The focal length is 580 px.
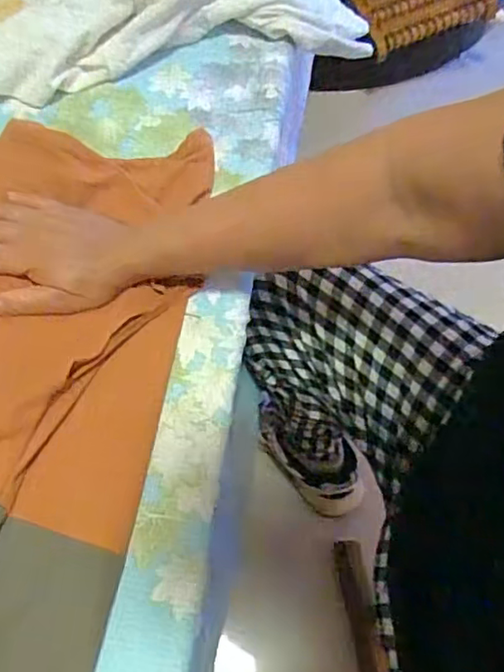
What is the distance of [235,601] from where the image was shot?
822mm

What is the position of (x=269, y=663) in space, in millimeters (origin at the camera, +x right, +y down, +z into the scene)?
(15, 430, 803)

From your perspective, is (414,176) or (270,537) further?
(270,537)

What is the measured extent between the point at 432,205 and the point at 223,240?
12.9 cm

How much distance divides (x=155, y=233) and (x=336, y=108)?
942 mm

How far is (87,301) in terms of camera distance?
16.31 inches

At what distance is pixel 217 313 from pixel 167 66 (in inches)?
10.42

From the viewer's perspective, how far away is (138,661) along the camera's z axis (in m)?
0.33

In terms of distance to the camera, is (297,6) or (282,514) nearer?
(297,6)

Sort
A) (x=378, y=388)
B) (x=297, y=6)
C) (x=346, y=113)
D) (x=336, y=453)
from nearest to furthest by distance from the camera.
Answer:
(x=378, y=388) < (x=297, y=6) < (x=336, y=453) < (x=346, y=113)

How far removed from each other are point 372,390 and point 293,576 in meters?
0.42

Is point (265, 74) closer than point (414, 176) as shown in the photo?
No

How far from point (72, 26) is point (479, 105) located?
352mm

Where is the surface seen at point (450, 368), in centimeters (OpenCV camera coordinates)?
(15.1, 2.3, 49.9)

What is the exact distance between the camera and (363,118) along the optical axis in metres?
1.24

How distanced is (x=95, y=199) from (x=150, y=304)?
10.6 cm

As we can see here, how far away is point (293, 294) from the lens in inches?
19.93

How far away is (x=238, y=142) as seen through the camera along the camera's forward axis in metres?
0.52

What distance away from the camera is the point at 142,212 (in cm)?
45.5

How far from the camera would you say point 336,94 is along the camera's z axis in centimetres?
120.1

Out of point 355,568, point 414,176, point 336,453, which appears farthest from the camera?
point 355,568

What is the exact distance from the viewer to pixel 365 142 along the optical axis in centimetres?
34.7

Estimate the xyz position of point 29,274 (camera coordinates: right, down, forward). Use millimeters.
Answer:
(-169, -47, 412)
